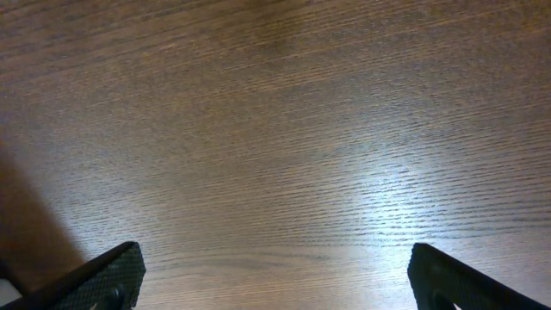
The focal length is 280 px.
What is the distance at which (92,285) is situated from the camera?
2.75 inches

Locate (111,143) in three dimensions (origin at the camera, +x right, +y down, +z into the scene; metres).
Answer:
(-0.099, -0.006, 0.171)

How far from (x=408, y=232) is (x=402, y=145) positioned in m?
0.070

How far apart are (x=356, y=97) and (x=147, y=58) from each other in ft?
0.376

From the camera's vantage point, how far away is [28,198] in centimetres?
19.2

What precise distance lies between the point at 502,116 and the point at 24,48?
0.864ft

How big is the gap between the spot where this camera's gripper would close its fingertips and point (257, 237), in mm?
110

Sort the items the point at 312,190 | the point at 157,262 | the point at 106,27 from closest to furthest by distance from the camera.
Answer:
1. the point at 106,27
2. the point at 312,190
3. the point at 157,262

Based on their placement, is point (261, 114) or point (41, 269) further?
point (41, 269)

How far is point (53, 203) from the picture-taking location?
19.3cm

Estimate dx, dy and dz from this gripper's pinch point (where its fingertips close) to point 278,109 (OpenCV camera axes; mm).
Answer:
(3, -60, 63)

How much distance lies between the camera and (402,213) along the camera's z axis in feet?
0.616

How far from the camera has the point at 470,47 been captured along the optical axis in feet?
0.460

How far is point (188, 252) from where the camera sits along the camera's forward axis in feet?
0.690

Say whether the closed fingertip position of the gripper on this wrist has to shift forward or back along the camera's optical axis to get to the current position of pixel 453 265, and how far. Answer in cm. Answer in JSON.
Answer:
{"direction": "back", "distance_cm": 2.1}

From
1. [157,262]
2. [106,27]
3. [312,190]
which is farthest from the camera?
[157,262]

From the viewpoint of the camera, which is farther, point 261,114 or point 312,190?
point 312,190

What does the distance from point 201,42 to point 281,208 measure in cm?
11.3

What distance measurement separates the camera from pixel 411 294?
0.224 m

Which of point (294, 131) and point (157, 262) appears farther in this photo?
point (157, 262)

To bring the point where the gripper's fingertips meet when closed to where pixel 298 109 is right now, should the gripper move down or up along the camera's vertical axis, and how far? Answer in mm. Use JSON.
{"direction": "up", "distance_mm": 60}

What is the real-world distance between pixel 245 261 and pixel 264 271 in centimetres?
1.8

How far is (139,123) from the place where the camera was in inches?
6.47

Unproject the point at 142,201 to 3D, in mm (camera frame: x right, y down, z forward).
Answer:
(-89, 33, 190)

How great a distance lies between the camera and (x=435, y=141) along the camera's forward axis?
0.164 m

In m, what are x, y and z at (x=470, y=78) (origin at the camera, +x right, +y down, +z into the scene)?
(0.105, -0.040, 0.147)

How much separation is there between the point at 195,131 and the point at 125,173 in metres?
0.058
